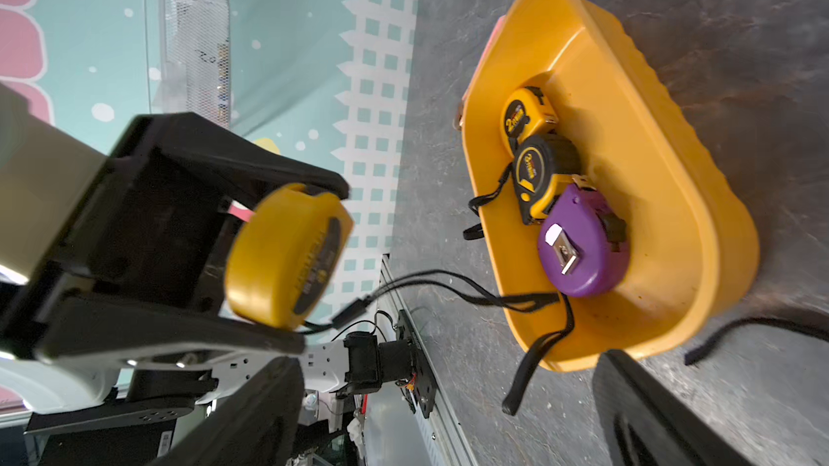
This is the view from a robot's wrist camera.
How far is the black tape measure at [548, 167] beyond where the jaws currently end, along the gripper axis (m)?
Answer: 0.188
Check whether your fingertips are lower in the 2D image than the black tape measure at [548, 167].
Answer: yes
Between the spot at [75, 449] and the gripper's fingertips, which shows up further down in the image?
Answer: the spot at [75, 449]
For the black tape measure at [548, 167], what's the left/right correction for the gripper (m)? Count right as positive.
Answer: 0.080
